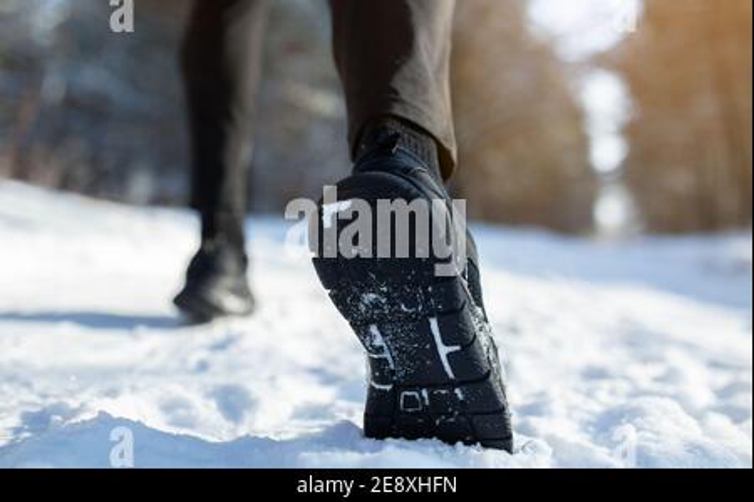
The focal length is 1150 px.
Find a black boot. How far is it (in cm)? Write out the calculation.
Location: (416, 308)
Opposite edges: (366, 138), (453, 442)
Apparent size = sqrt((453 - 366)^2 + (442 - 138)^2) = 316 px
Real size: about 27.0 cm
Depth = focal length * real size / apparent size = 1150 * 27.0 / 316 = 98.3 cm
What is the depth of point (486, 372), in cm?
96.8
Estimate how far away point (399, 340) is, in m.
0.978
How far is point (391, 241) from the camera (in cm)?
96.4
